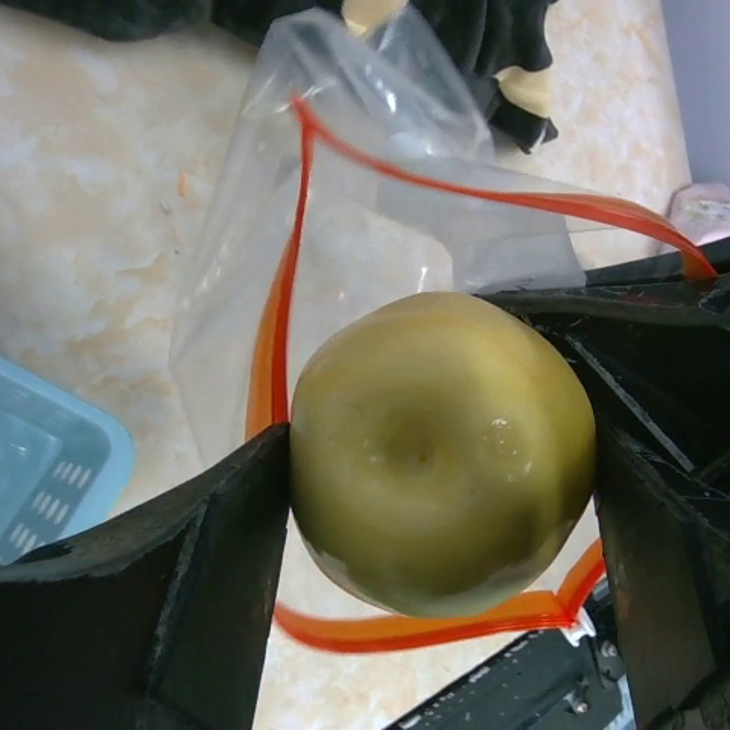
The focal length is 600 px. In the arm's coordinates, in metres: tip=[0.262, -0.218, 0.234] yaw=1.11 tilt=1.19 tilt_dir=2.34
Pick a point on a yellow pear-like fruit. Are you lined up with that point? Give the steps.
Yellow pear-like fruit: pixel (438, 450)
Where the gripper would land if it went straight down: (446, 442)
Offset right in the picture: about -0.022 m
Offset up in the picture: about -0.004 m
Picture right, in the arm's axes = (cos(yaw), sin(yaw)) = (cos(1.11), sin(1.11)) = (0.445, 0.896)
Picture up, in the arm's axes = (-sin(yaw), cos(yaw)) = (-0.896, 0.445)
Move = offset right * picture right + offset up * picture up = -0.022 * (0.445, 0.896) + (-0.004) * (-0.896, 0.445) = (-0.006, -0.021) m
Goal = tip + move = (0.262, -0.218) + (-0.006, -0.021) = (0.256, -0.239) m
Distance to move = sqrt((-0.006)^2 + (-0.021)^2) = 0.022 m
Lined up (within 0.02 m)? 0.022 >= 0.02, so no
